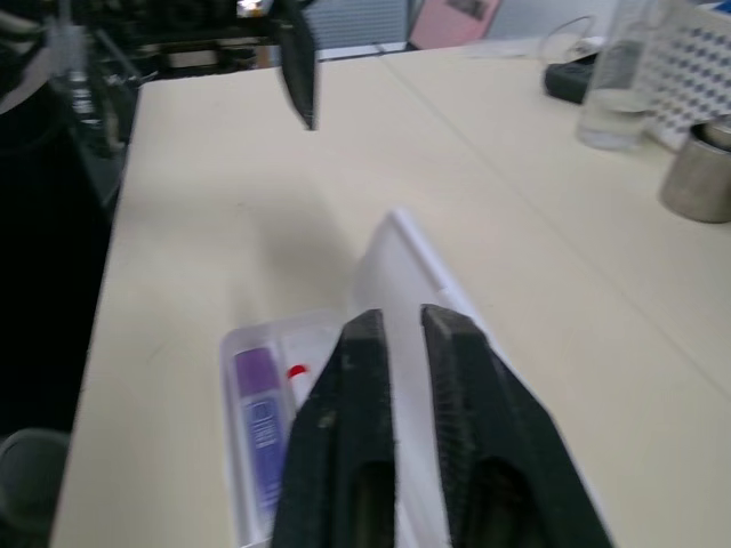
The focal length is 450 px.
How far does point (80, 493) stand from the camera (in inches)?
9.47

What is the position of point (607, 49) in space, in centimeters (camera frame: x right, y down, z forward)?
(26.2, -24.3, 48.1)

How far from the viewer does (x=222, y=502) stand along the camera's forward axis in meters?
0.237

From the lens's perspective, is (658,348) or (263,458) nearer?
(263,458)

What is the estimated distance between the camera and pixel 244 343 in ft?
1.024

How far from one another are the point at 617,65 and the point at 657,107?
0.286 feet

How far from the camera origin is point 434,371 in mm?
80

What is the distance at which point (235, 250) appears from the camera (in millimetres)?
388

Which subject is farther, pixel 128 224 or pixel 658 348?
pixel 128 224

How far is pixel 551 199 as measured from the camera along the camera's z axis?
1.470 ft

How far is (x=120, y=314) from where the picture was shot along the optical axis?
33.5 cm

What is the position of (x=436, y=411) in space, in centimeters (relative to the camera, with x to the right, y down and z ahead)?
(1.2, 2.3, 7.4)

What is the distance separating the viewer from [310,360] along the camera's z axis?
11.91 inches

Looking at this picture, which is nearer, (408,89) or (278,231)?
(278,231)

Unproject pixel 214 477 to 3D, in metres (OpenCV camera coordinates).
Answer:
(-0.083, 0.112, 0.246)

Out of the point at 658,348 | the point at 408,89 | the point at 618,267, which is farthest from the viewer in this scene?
the point at 408,89

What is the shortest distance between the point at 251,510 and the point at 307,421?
0.658 ft

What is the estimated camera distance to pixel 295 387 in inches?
11.03

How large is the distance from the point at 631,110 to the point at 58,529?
599 mm

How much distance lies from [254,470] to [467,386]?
203 mm

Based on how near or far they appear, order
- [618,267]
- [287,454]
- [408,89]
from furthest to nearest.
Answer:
[408,89] → [618,267] → [287,454]

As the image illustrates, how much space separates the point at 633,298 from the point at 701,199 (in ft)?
0.458

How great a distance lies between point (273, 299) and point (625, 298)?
0.273m
